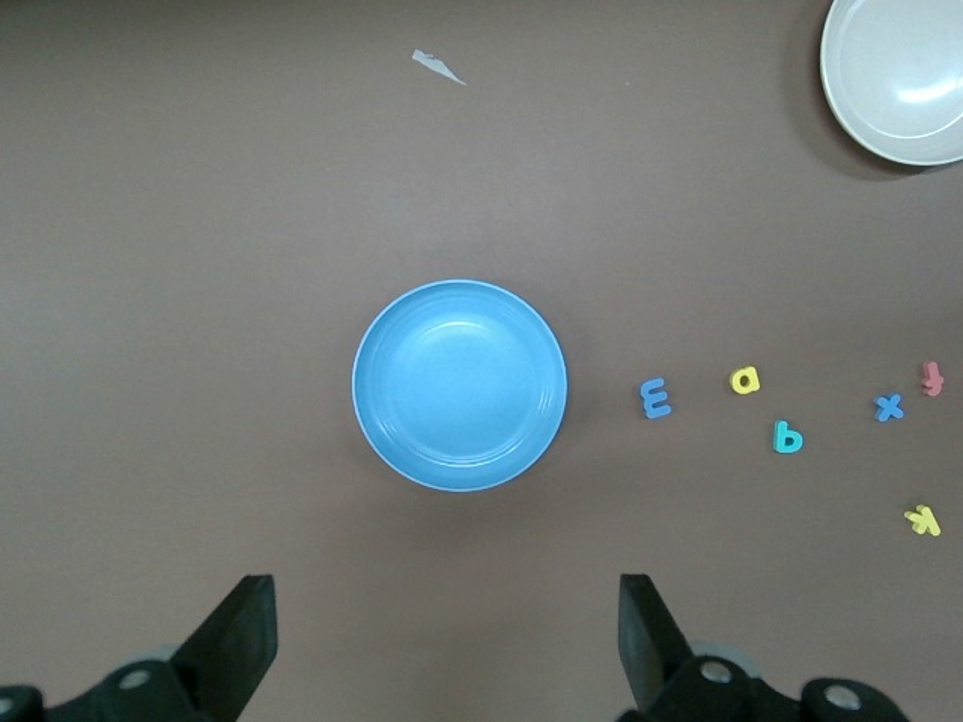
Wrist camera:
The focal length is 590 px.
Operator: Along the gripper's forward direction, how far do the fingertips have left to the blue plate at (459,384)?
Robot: That'd be 39.2 cm.
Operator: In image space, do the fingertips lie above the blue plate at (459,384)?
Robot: No.
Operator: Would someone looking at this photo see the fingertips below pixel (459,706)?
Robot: No.
